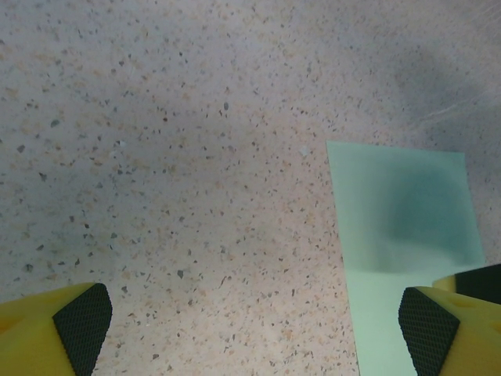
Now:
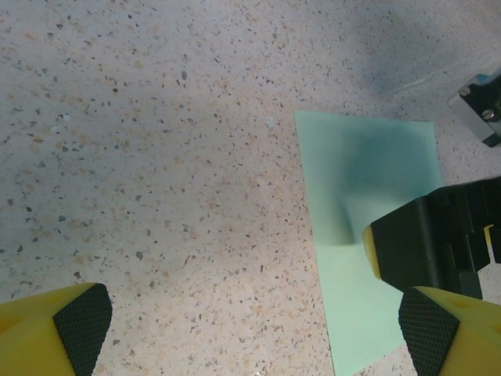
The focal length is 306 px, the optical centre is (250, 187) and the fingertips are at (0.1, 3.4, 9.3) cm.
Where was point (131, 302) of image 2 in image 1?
[170, 319]
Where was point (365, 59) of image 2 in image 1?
[395, 91]
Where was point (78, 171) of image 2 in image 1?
[130, 193]
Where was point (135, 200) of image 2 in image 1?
[178, 221]
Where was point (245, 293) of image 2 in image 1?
[277, 316]
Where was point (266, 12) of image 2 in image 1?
[301, 48]
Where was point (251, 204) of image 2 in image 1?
[284, 228]
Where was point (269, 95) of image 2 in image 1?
[303, 125]
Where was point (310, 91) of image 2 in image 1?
[341, 121]
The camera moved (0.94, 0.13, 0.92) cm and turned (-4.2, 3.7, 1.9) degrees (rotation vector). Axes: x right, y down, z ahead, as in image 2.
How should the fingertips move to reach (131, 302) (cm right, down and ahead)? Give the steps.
In image 1: (170, 319)
Lens distortion: small
Corrected for the turn = (170, 319) rotated by (4.2, -3.7, -1.9) degrees = (155, 298)
Shift in x = 155 - 131 = 24 px
Pixels from centre = 155 - 250 = -95 px
Depth = (focal length · move right - pixels from centre · move ahead) / shift = (306 · 0.94 - (-95) · 0.92) / 24 = (287.64 - (-87.4)) / 24 = 375.04 / 24 = 15.6 cm
Right of the camera = (x - centre x) · depth / focal length = (131 - 250) · 15.6 / 306 = -6.1 cm
Down from the camera = (y - centre y) · depth / focal length = (302 - 187) · 15.6 / 306 = 5.9 cm
From the fingertips = (right, down, depth) - fingertips = (-6.1, 5.9, 15.6) - (0.1, 3.4, 9.3) = (-6.2, 2.5, 6.3) cm
Between the fingers? no
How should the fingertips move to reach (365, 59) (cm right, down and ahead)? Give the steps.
In image 1: (395, 91)
Lens distortion: small
Corrected for the turn = (395, 91) rotated by (4.2, -3.7, -1.9) degrees = (371, 64)
Shift in x = 371 - 365 = 6 px, too small to triangulate
Estimated depth ≈ 28.0 cm
Right of the camera ≈ 10.7 cm
Down from the camera ≈ -11.8 cm
From the fingertips = (right, down, depth) - fingertips = (10.7, -11.8, 28.0) - (0.1, 3.4, 9.3) = (10.6, -15.2, 18.7) cm
Between the fingers? no
